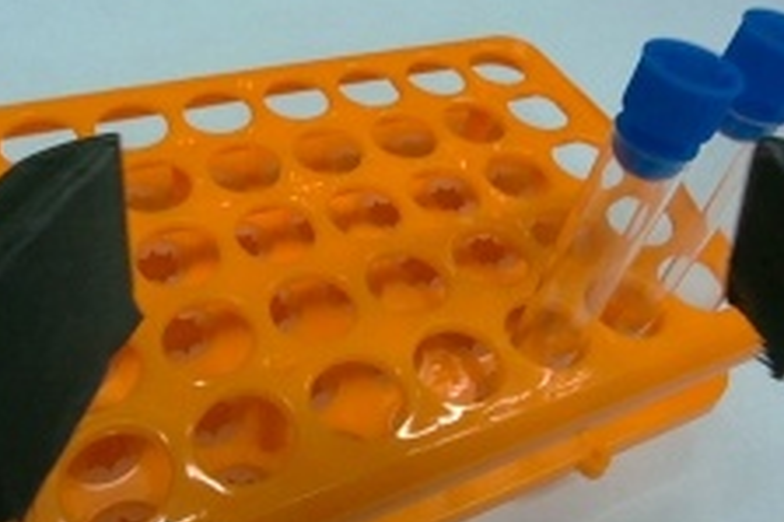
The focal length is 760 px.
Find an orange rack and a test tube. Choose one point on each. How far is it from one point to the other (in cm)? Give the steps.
Orange rack: at (327, 411), depth ≈ 14.9 cm
Test tube: at (684, 89), depth ≈ 11.5 cm
Gap in the image plane ≈ 8.2 cm
Depth gap = 14.9 - 11.5 = 3.4 cm
Total distance = sqrt(gap in the image plane^2 + depth gap^2) = sqrt(8.2^2 + 3.4^2) = 8.9 cm
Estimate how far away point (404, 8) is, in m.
0.353
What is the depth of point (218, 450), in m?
0.138
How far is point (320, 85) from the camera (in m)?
0.218
